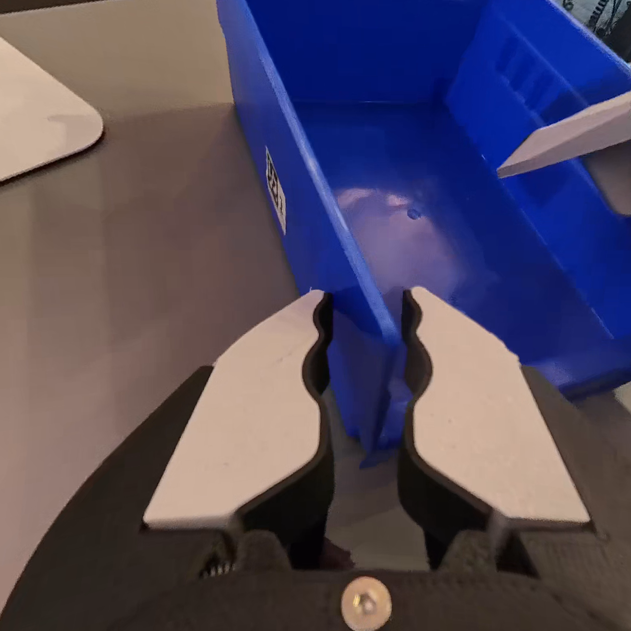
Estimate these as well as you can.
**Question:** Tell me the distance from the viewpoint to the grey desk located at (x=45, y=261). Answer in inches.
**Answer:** The grey desk located at (x=45, y=261) sits about 8.6 in away.

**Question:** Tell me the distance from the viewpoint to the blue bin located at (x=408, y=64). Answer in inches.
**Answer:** The blue bin located at (x=408, y=64) sits about 12.5 in away.

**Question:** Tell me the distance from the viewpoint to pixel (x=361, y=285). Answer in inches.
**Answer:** Pixel (x=361, y=285) sits about 4.5 in away.

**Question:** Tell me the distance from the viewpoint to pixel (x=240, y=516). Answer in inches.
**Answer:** Pixel (x=240, y=516) sits about 2.5 in away.

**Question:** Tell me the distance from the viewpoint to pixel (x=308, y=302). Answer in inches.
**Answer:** Pixel (x=308, y=302) sits about 4.6 in away.

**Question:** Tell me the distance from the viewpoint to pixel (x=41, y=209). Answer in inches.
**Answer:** Pixel (x=41, y=209) sits about 9.3 in away.

